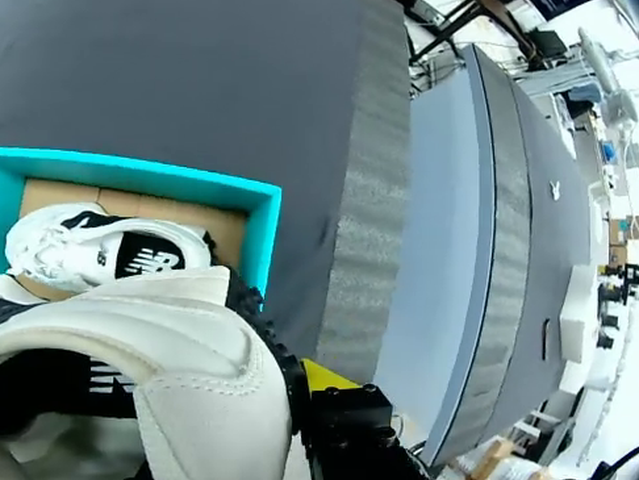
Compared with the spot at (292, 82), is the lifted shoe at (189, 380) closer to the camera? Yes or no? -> yes
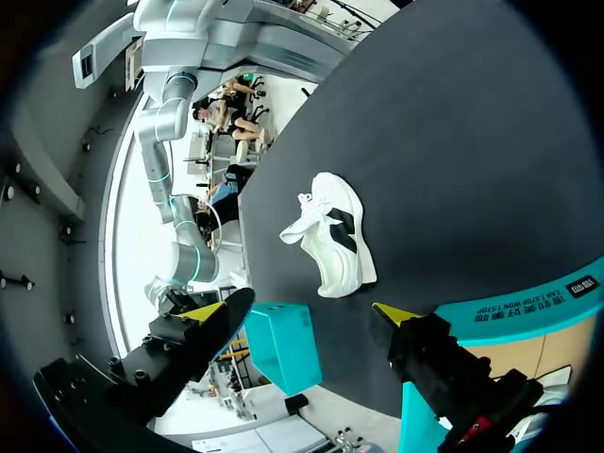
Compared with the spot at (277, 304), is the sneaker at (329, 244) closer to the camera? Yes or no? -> yes
